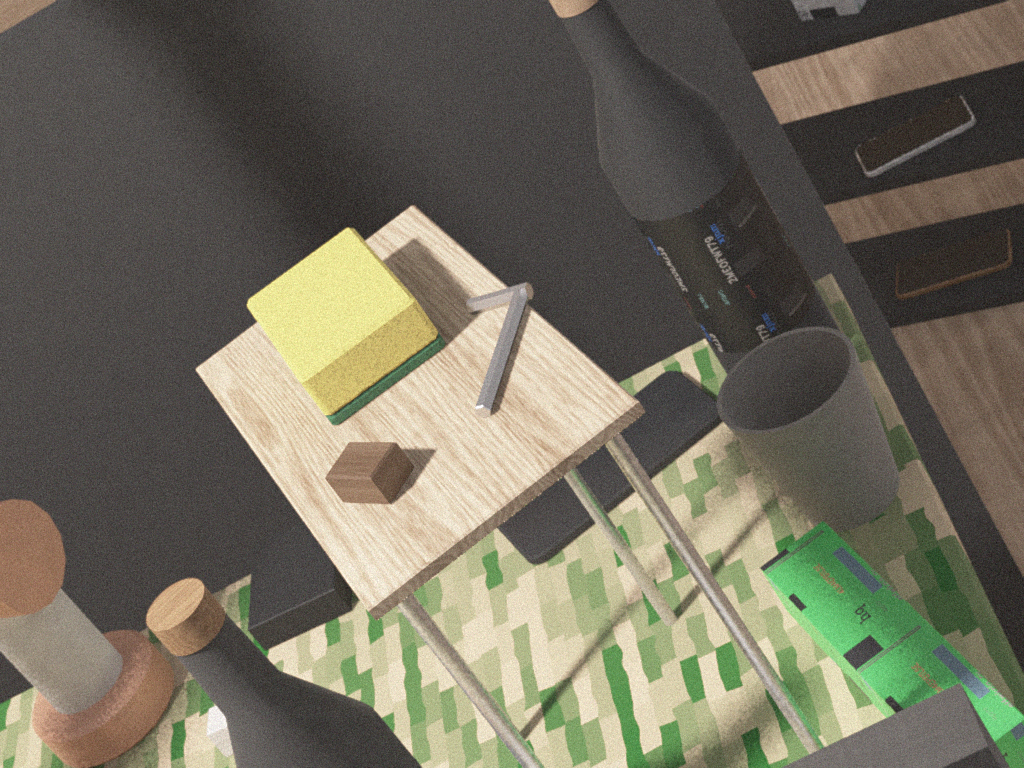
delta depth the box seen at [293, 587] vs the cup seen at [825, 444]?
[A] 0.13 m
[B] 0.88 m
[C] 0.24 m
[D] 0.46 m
C
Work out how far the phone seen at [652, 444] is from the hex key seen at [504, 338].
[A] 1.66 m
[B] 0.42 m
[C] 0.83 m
B
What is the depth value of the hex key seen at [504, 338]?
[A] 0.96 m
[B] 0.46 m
A
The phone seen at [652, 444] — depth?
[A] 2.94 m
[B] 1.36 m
B
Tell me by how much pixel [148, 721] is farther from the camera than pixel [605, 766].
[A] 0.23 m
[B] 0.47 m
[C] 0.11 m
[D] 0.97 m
A
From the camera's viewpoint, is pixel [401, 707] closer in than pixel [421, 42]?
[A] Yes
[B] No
A
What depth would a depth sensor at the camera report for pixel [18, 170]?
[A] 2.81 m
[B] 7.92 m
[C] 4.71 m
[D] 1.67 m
D
